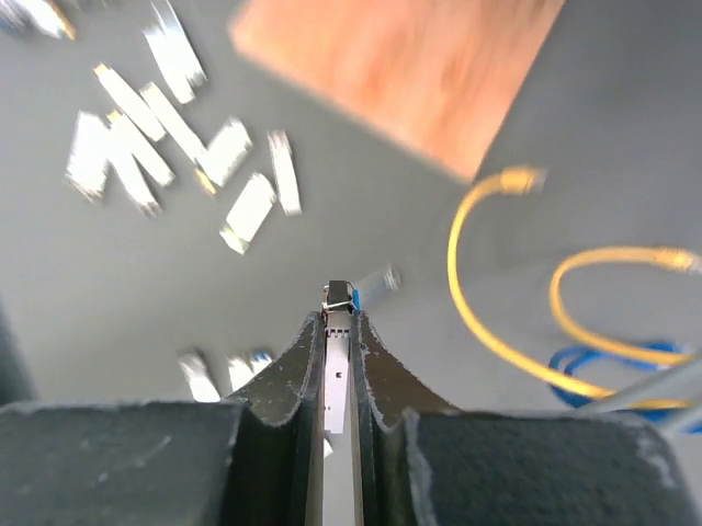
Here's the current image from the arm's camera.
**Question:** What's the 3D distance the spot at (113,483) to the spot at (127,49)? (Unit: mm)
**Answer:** roughly 389 mm

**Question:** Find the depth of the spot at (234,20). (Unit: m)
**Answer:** roughly 0.344 m

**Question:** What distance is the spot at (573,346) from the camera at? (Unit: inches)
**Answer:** roughly 15.1 in

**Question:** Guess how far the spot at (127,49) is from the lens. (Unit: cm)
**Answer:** roughly 33.3 cm

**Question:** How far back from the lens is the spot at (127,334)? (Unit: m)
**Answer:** roughly 0.334 m

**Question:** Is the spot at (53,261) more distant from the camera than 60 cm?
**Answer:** no

